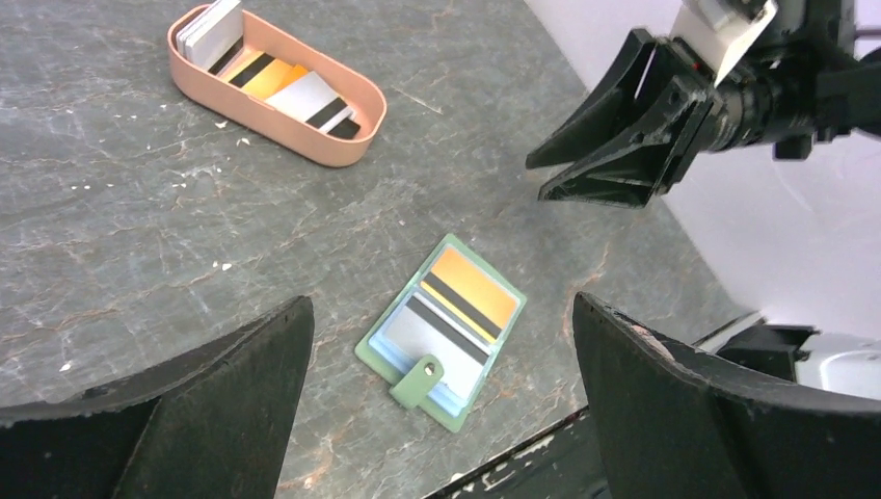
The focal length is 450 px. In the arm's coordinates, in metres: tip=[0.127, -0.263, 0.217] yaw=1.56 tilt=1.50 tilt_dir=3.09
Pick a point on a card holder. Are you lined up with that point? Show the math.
Card holder: pixel (335, 151)
Where the gripper would land, going straight down: (304, 437)
Gap right in the picture ≈ -0.020 m (measured parallel to the ground, though from here the point appears right of the landing spot)
Gap up in the picture ≈ 0.236 m
Picture right, in the arm's axes = (cos(yaw), sin(yaw)) = (cos(1.56), sin(1.56)) = (0.011, 1.000)
Picture up, in the arm's axes = (-sin(yaw), cos(yaw)) = (-1.000, 0.011)
Move = gap right × picture right + gap up × picture up = -0.020 × (0.011, 1.000) + 0.236 × (-1.000, 0.011) = (-0.236, -0.017) m
Goal = tip + move = (0.127, -0.263) + (-0.236, -0.017) = (-0.109, -0.280) m
Distance to move = √((-0.236)² + (-0.017)²) = 0.237 m
Lined up (within 0.02 m)? 0.237 ≥ 0.02, so no
